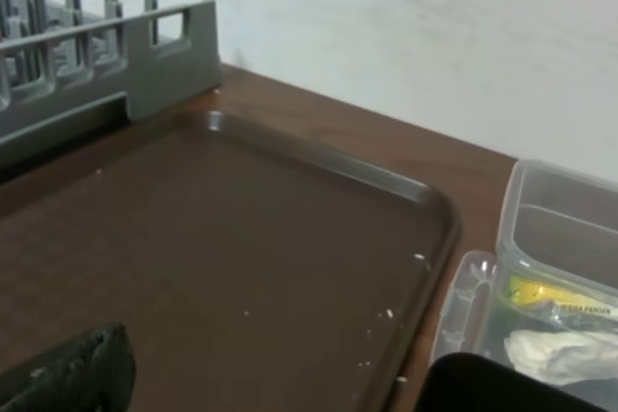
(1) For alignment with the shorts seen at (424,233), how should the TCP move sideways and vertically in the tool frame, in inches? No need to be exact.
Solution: Shorts not visible.
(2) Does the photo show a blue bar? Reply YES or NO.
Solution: NO.
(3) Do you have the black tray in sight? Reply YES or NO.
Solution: YES.
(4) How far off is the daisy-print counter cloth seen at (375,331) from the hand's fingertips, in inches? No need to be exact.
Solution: Not in the image.
